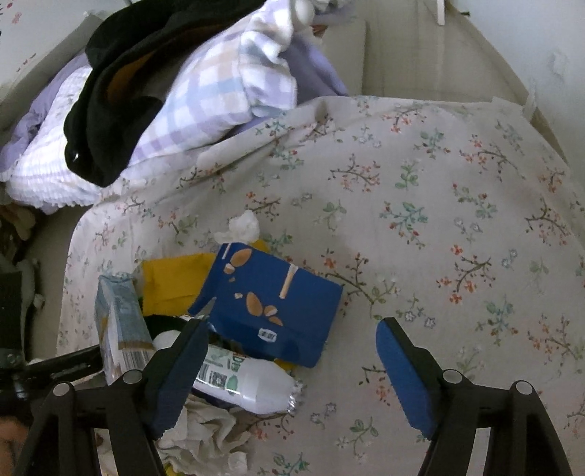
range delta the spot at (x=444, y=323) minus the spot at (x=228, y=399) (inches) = 1.2
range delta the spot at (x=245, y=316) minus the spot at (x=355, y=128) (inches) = -3.3
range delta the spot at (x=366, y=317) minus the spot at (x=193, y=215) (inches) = -2.9
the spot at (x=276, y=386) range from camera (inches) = 4.9
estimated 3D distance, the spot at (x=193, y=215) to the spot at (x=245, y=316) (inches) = 5.7
